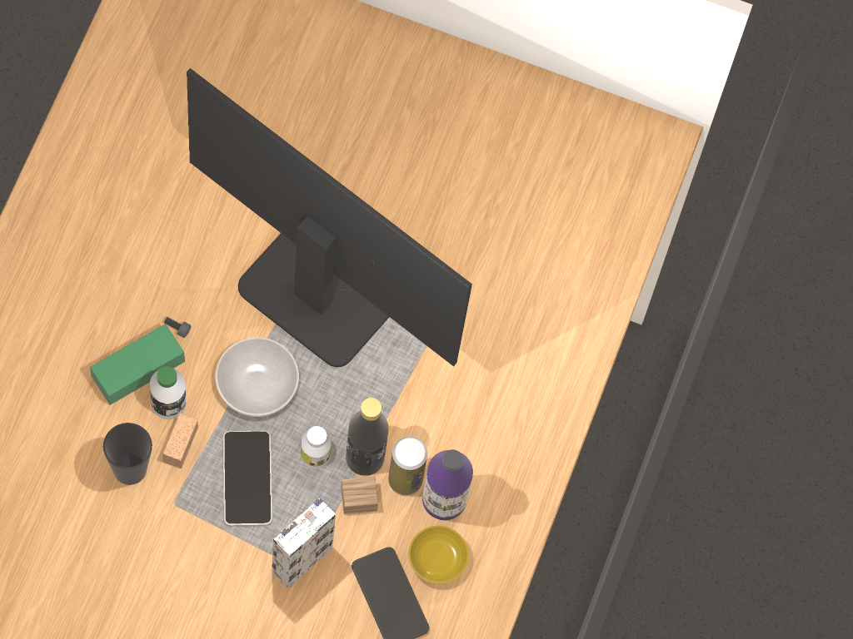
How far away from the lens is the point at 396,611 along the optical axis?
4.622m

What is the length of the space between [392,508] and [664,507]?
1.081 meters

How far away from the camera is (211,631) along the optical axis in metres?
4.602

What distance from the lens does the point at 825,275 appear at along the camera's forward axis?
229.79 inches

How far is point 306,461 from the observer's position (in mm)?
4680

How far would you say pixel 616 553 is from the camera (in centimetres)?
434.3

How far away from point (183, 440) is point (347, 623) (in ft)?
1.232

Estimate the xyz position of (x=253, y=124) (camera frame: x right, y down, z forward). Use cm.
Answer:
(-25.0, -28.2, 441.4)

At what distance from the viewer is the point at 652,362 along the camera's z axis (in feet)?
18.872

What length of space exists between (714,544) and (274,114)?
1290mm

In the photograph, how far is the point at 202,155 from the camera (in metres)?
4.666

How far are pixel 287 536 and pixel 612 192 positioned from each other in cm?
83.8

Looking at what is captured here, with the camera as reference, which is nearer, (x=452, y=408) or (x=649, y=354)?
(x=452, y=408)

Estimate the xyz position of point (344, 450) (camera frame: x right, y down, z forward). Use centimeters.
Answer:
(-12.7, 20.2, 471.7)

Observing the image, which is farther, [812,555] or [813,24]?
[813,24]

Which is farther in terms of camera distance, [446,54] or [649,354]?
[649,354]

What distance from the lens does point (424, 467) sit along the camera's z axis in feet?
15.120

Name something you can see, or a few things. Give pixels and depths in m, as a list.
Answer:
- bowl (256, 377): 4.748 m
